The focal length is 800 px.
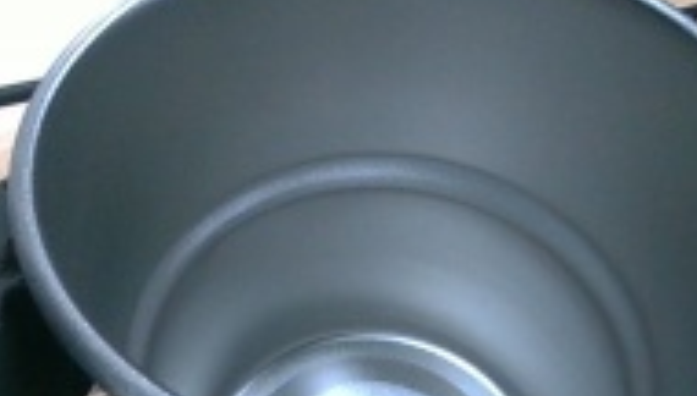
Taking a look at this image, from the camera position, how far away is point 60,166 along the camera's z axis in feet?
0.28

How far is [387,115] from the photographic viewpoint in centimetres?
12.1

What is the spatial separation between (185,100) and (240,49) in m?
0.01

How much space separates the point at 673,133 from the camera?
9.9 centimetres

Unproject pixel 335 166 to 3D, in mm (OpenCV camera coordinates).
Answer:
(-2, -5, 124)

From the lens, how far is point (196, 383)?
0.398ft

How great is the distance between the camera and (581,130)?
0.361ft

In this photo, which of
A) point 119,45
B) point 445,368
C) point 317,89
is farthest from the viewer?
point 445,368

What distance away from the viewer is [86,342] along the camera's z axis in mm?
63

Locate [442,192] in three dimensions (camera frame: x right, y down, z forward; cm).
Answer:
(1.5, -0.1, 12.7)

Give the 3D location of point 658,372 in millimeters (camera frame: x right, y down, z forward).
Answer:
(39, 22, 101)

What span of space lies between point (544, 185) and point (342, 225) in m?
0.03

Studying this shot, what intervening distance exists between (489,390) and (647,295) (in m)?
0.04

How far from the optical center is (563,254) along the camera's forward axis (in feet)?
0.39

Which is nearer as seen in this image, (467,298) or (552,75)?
(552,75)

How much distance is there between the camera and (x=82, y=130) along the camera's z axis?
0.09 meters

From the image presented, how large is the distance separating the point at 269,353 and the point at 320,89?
0.05m

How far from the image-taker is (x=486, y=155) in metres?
0.12

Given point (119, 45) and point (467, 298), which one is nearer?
point (119, 45)

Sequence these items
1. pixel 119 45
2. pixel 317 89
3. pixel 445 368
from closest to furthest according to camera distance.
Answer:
1. pixel 119 45
2. pixel 317 89
3. pixel 445 368

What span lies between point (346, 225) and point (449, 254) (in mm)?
18

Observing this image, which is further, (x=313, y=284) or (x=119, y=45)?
(x=313, y=284)

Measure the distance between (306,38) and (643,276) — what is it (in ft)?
0.18
